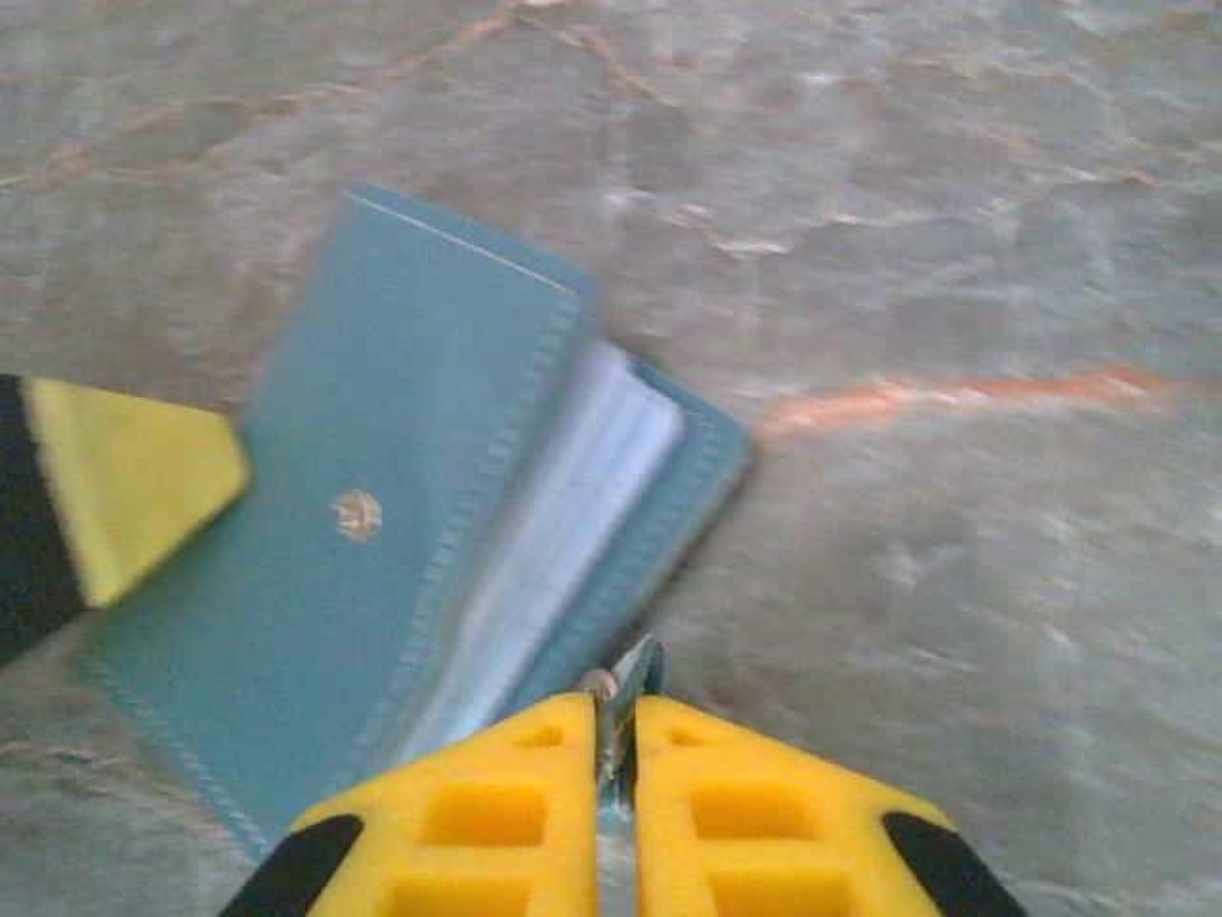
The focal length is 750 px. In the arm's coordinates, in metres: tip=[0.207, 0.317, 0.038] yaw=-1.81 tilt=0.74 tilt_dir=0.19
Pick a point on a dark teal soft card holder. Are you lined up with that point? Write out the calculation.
Dark teal soft card holder: at (273, 658)
Where the gripper would land if lowered straight down: (674, 709)
Error right in the image ≈ -0.067 m
Error up in the image ≈ 0.006 m
Image right, in the arm's axes = (cos(yaw), sin(yaw)) = (cos(-1.81), sin(-1.81)) = (-0.237, -0.972)
Image up, in the arm's axes = (-sin(yaw), cos(yaw)) = (0.972, -0.237)
Move = error right × image right + error up × image up = -0.067 × (-0.237, -0.972) + 0.006 × (0.972, -0.237) = (0.022, 0.064) m
Goal = tip + move = (0.207, 0.317) + (0.022, 0.064) = (0.229, 0.381) m
Distance to move = √(0.022² + 0.064²) = 0.068 m
Lined up (within 0.02 m)? 0.068 ≥ 0.02, so no
